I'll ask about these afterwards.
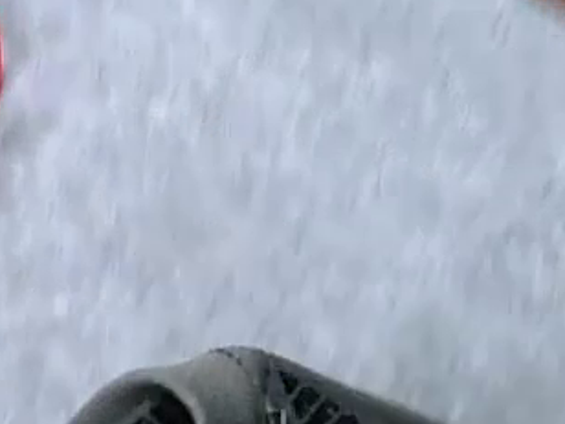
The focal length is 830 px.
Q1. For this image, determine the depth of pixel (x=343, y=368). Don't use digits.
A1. Twenty-seven centimetres

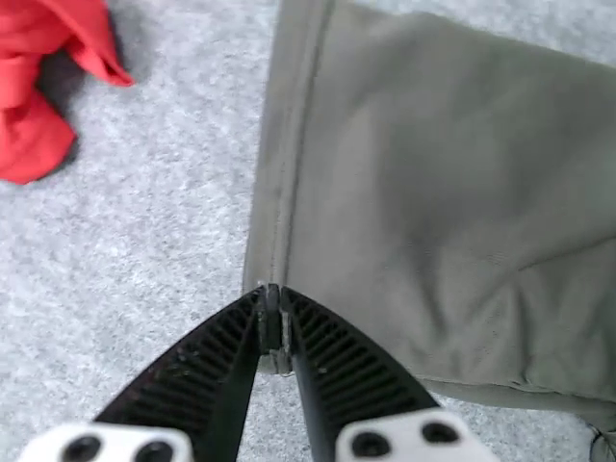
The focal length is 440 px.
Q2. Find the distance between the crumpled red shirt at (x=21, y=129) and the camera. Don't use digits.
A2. Seventeen centimetres

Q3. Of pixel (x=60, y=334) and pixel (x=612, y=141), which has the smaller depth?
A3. Pixel (x=612, y=141)

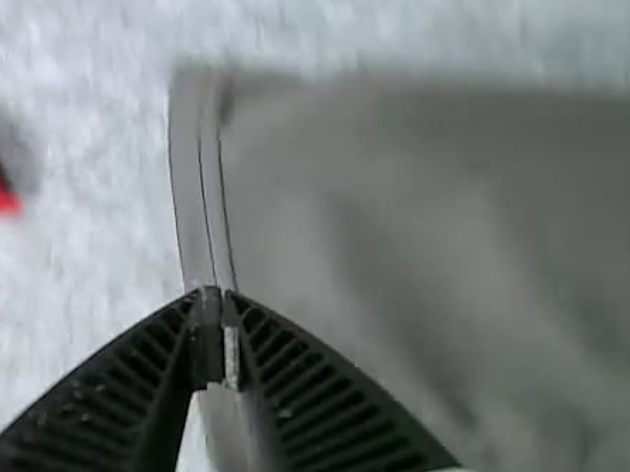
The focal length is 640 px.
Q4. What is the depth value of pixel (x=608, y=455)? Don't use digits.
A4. Twenty-six centimetres

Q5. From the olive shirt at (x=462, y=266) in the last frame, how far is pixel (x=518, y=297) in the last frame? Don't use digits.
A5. Two centimetres

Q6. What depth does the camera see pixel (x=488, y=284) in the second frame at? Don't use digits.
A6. Twenty centimetres

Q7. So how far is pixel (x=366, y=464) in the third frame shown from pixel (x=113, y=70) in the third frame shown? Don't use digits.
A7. Sixteen centimetres

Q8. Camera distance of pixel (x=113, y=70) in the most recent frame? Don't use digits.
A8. Twenty centimetres

